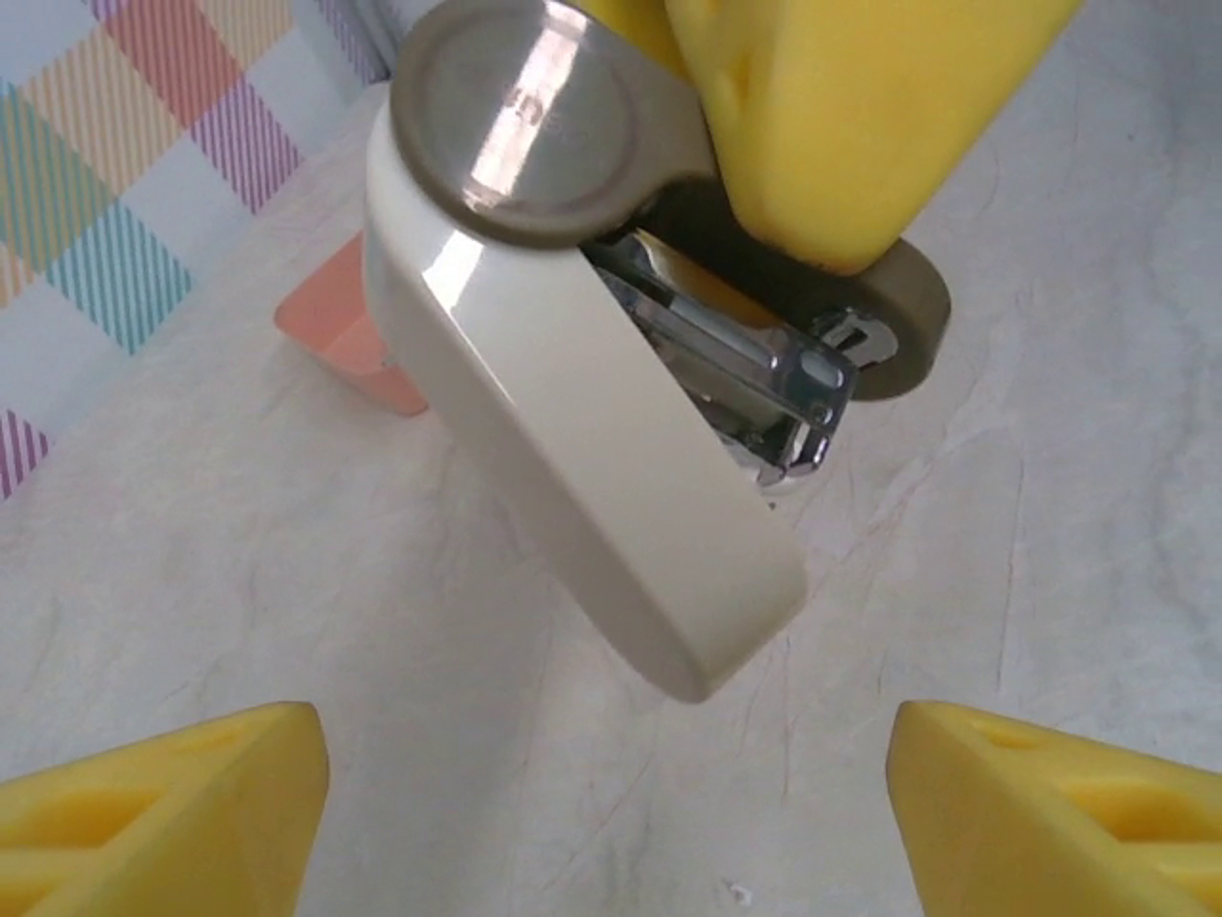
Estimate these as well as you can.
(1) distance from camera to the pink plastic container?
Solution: It's 493 mm away.
